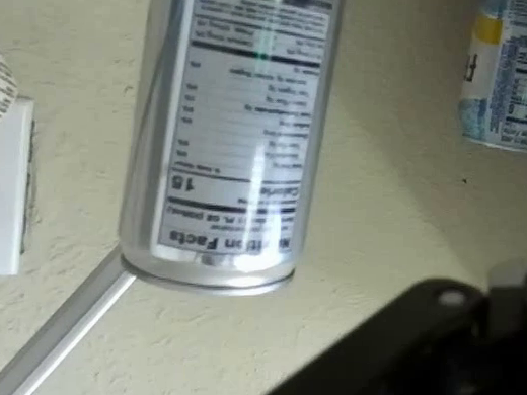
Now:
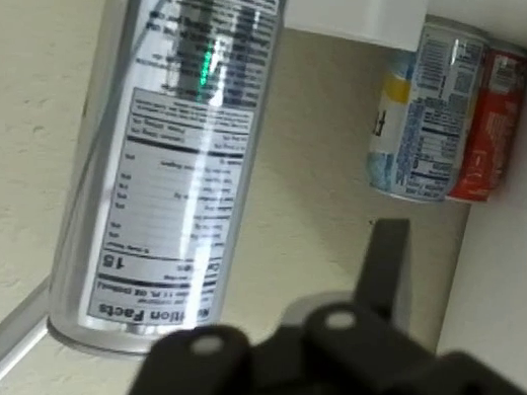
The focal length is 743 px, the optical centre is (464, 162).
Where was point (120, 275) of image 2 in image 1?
[190, 199]
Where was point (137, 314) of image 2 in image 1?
[210, 242]
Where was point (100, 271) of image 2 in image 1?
[170, 195]
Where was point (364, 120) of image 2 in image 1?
[454, 69]
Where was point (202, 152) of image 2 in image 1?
[273, 58]
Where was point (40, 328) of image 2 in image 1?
[127, 276]
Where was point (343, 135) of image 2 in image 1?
[433, 88]
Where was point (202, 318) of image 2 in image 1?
[283, 249]
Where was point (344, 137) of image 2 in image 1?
[434, 91]
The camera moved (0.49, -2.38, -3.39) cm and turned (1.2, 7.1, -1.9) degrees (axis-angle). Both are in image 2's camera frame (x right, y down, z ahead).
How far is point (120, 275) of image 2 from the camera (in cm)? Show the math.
In image 1: (190, 199)
Lens distortion: small
Corrected for the turn = (190, 199) rotated by (-1.2, -7.1, 1.9) degrees = (78, 206)
Shift in y = 206 - 275 = -69 px
Pixels from centre = 206 - 162 = 44 px
Depth = (focal length * move down - pixels from centre * move ahead) / shift = (743 * (-2.38) - 44 * (-3.39)) / (-69) = (-1768.34 - (-149.16)) / (-69) = -1619.18 / (-69) = 23.5 cm
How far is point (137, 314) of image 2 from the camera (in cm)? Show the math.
In image 1: (210, 242)
Lens distortion: small
Corrected for the turn = (210, 242) rotated by (-1.2, -7.1, 1.9) degrees = (98, 252)
Shift in y = 252 - 314 = -62 px
Pixels from centre = 252 - 162 = 90 px
Depth = (focal length * move down - pixels from centre * move ahead) / shift = (743 * (-2.38) - 90 * (-3.39)) / (-62) = (-1768.34 - (-305.1)) / (-62) = -1463.24 / (-62) = 23.6 cm
